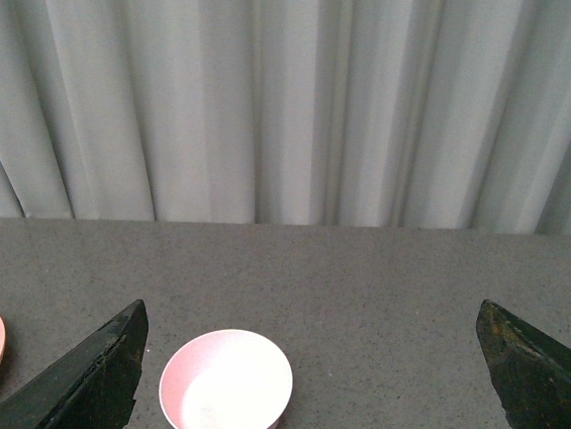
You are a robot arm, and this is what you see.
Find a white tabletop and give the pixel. Not found
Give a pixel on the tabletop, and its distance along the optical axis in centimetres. (382,276), 57.9 cm
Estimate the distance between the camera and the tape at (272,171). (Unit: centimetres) Tape not visible
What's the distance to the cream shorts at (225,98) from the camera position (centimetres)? Not in frame
